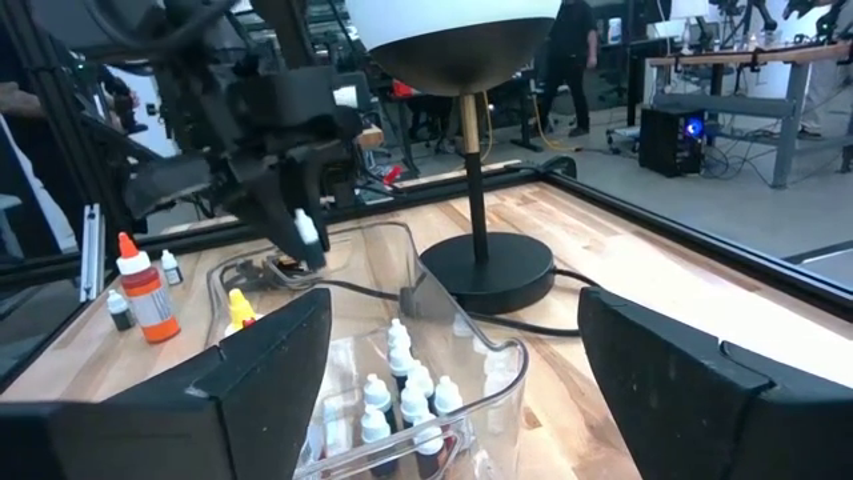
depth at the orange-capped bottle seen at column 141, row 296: 44.1 cm
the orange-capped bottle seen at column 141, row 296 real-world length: 12.0 cm
